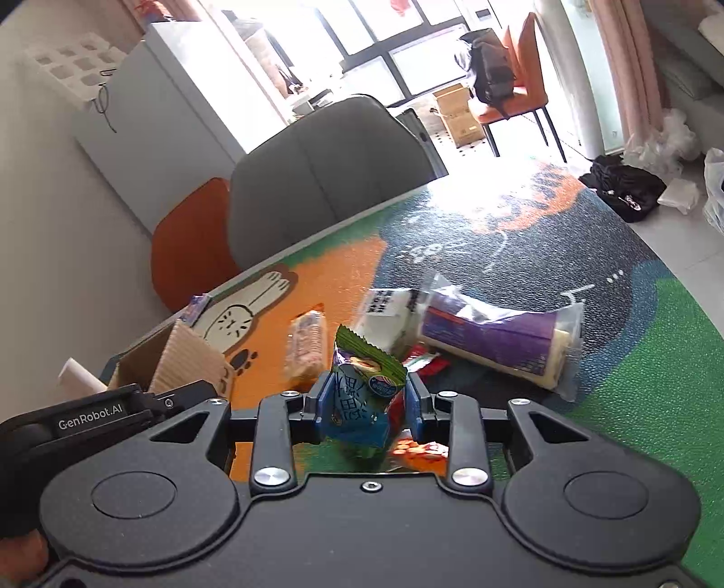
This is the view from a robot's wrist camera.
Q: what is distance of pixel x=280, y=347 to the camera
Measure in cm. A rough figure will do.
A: 37 centimeters.
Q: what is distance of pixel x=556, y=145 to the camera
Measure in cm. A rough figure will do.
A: 164 centimeters.
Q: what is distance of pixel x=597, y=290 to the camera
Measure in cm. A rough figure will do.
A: 22 centimeters.
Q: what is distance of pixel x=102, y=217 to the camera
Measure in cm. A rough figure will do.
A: 87 centimeters.
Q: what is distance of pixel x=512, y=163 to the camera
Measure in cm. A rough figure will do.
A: 40 centimeters.
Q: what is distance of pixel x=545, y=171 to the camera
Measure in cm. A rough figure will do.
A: 36 centimeters.
